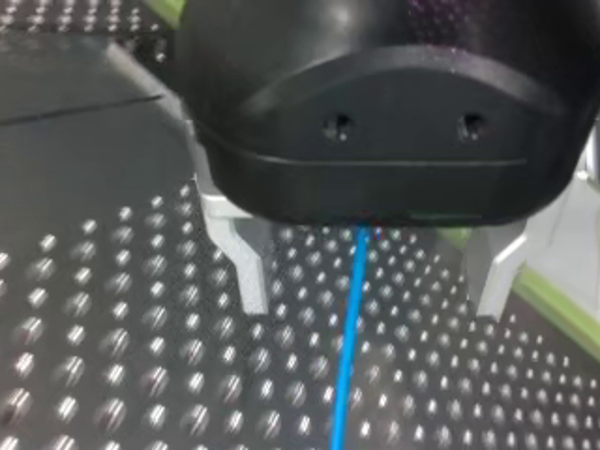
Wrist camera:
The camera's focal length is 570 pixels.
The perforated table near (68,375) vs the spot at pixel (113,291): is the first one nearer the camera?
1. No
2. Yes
2.
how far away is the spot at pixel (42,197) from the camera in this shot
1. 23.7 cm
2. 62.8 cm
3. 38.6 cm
1.
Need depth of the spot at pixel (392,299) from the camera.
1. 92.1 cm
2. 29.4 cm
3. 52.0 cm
2.
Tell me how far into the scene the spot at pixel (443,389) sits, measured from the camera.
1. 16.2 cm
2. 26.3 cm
2.
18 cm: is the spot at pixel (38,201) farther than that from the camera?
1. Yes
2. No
1.
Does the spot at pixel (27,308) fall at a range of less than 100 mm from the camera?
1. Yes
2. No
2.
